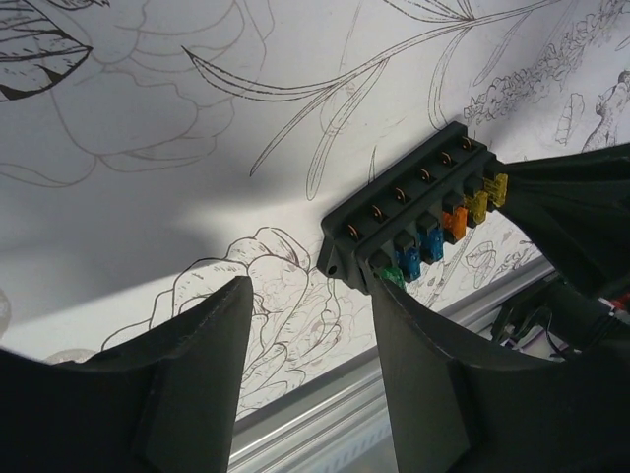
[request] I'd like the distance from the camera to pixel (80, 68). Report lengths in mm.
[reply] 99 millimetres.
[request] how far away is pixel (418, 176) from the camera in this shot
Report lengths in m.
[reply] 0.191 metres.
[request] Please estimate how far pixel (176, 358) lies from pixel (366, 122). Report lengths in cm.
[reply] 13.0 centimetres.
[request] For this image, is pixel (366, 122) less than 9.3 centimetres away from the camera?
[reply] Nope.
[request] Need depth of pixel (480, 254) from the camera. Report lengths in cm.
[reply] 31.4 centimetres.
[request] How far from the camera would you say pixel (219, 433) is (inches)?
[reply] 3.8 inches.
